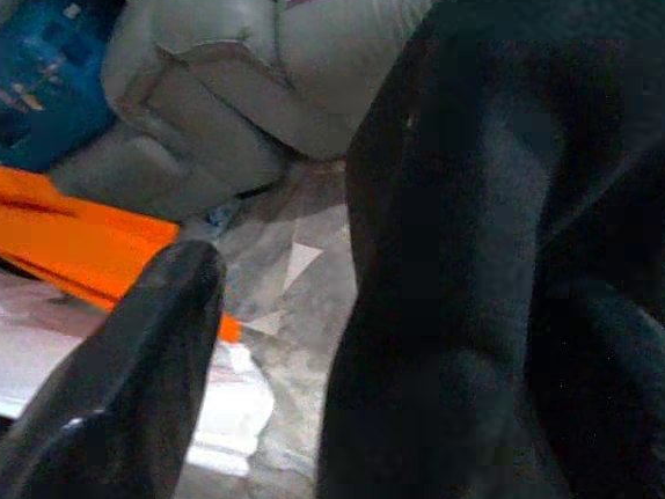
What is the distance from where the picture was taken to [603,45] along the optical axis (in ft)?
0.222

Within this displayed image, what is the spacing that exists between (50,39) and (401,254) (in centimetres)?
113.4

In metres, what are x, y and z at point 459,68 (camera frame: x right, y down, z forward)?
(0.019, -0.027, 0.069)

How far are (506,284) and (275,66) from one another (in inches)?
36.52

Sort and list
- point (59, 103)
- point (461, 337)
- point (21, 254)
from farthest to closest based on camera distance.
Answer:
point (59, 103) > point (21, 254) > point (461, 337)

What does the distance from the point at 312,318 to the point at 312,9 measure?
634mm

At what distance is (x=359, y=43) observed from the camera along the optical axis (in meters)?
0.843

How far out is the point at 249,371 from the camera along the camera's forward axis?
3.393 ft

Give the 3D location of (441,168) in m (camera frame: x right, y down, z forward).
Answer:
(0.016, -0.012, 0.067)

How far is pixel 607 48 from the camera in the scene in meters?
0.067

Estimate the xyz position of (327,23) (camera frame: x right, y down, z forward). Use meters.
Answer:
(-0.010, -0.409, 0.844)

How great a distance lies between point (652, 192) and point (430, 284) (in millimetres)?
53

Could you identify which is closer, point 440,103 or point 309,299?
point 440,103

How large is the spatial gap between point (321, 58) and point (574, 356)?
88.4cm

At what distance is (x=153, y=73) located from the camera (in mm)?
932

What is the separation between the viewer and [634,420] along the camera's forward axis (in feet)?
0.202

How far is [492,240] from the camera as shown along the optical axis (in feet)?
0.205

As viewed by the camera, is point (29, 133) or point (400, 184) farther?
point (29, 133)

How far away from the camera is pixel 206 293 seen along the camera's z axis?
0.275 ft

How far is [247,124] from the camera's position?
1.055m

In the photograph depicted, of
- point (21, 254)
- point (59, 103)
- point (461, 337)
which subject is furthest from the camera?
point (59, 103)

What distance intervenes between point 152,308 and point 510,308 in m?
0.051

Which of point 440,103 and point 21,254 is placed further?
point 21,254
